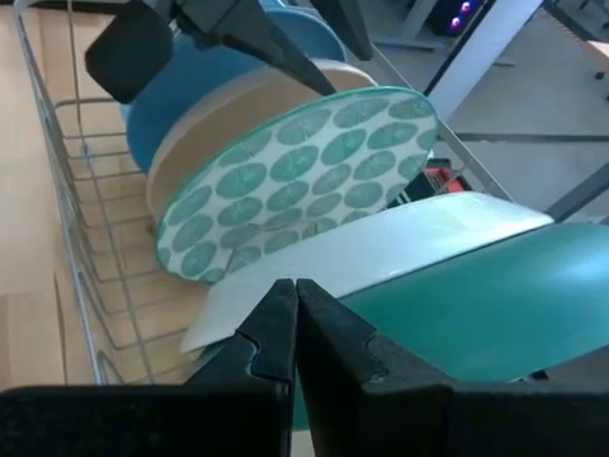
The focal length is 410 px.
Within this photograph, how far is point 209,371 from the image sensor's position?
0.198 ft

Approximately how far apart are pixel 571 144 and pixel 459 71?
1.554 meters

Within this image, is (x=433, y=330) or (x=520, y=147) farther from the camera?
(x=520, y=147)

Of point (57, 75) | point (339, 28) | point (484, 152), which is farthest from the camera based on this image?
point (484, 152)

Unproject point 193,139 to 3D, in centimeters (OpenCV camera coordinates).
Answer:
(-6.9, -5.6, 25.2)

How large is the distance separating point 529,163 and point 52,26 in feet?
8.504

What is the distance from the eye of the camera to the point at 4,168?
1.151 feet

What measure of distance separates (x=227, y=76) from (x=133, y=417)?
0.893 ft

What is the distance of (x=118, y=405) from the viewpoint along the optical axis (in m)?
0.033

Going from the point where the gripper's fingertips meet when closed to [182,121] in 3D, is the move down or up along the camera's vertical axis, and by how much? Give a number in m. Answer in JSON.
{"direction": "up", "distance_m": 0.084}

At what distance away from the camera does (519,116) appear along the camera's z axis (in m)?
2.849

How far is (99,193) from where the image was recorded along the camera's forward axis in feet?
1.209

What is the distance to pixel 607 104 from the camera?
354.4cm

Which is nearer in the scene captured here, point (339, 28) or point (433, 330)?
point (433, 330)

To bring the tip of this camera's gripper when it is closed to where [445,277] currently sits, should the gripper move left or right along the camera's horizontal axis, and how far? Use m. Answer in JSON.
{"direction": "right", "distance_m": 0.047}

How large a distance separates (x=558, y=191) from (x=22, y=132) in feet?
8.717

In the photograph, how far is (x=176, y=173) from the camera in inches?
10.24

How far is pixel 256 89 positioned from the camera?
245 millimetres

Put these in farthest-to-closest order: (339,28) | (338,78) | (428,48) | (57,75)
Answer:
(428,48)
(57,75)
(338,78)
(339,28)

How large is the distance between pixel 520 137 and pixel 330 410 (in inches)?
117.26

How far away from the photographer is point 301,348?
8.9 cm

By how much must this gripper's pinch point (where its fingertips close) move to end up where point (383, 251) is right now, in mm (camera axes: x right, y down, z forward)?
(30, -9, 56)

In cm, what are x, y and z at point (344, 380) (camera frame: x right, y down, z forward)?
(0.6, 2.3, 6.3)

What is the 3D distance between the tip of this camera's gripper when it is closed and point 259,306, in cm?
2.5

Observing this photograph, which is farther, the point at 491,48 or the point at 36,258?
the point at 491,48

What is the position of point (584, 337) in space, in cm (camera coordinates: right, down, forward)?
(7.9, 3.1, 12.4)

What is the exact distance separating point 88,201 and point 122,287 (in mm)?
95
